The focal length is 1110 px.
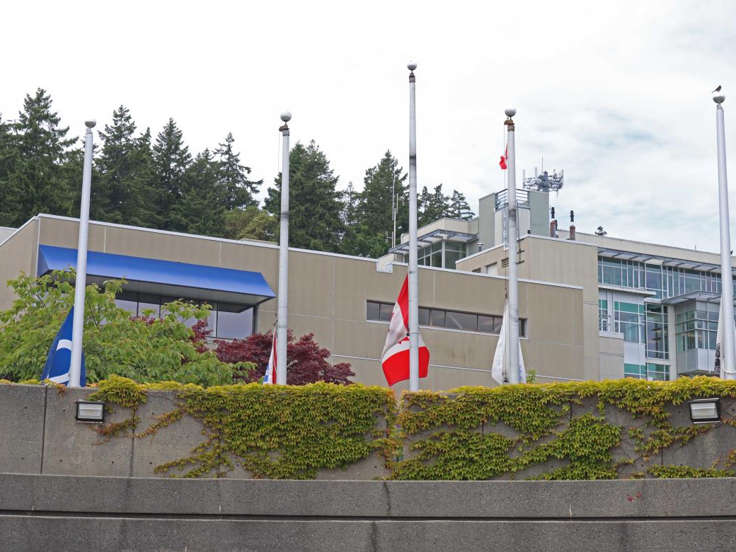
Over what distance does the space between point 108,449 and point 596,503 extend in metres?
6.32

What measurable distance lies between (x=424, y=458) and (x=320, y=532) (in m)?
2.01

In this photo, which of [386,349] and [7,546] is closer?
[7,546]

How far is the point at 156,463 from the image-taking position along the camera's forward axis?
14.6m

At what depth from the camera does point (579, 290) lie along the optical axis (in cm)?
4925

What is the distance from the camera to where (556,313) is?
4813 centimetres

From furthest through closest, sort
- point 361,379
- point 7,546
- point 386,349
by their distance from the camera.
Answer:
point 361,379
point 386,349
point 7,546

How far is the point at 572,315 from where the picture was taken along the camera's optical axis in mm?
48469

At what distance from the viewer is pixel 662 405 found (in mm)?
14504

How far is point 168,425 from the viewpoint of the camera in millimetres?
14769

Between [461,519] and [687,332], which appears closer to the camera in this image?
[461,519]

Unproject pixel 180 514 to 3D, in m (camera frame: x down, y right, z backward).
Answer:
(3.02, -2.38, -14.00)

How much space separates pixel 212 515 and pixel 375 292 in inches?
1186

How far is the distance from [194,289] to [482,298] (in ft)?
43.1

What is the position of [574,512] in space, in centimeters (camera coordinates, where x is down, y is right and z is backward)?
(297, 259, -1388)

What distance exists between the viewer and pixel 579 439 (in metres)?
14.7

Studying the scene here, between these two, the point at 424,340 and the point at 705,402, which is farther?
the point at 424,340

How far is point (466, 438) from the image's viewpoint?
15.0 metres

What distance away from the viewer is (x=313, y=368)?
3498 cm

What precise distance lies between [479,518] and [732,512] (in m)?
3.10

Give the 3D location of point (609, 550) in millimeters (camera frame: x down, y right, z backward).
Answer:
(3345, 2948, -13472)

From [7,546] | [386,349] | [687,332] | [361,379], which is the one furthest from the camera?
[687,332]

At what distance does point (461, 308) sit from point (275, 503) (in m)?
32.0
